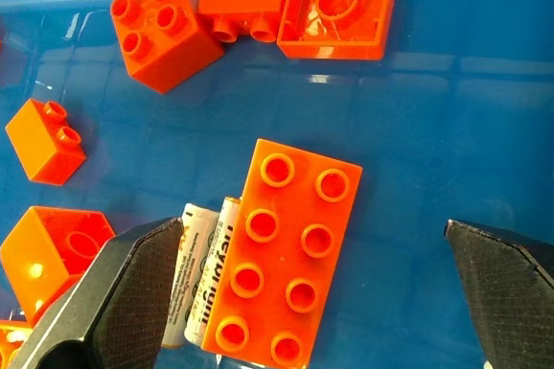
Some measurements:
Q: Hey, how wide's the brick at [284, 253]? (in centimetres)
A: Something like 3.0 cm.
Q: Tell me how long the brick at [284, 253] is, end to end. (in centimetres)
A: 6.1 cm, roughly.
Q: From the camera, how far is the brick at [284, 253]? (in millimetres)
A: 106 mm, roughly.
